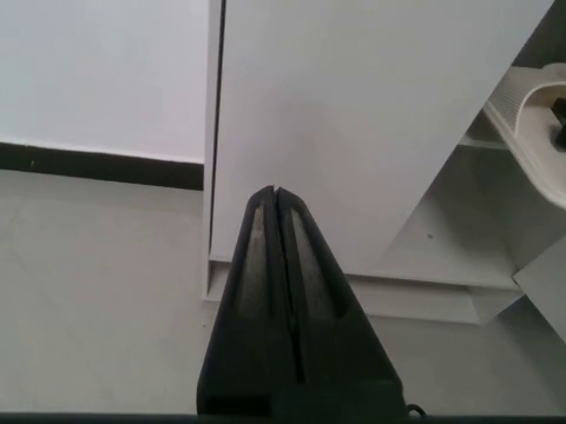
The distance from the camera to the point at (314, 27) comes out to 0.339 m.
The point at (146, 396) sits 0.584 m from the camera.
The slippers @ (546, 153) sit 0.434 m from the camera.
The distance between the lens and the point at (508, 87) is 0.469 m.
Straight-line distance, the point at (420, 116) to the slippers @ (546, 153): 0.144 m.
The vector from the point at (561, 275) to the point at (314, 27) has a length of 0.538 m.
In this image, the depth of the point at (420, 116) is roughly 0.415 m.
The distance separating the point at (178, 193) and the point at (460, 287) is roughly 0.624 m.
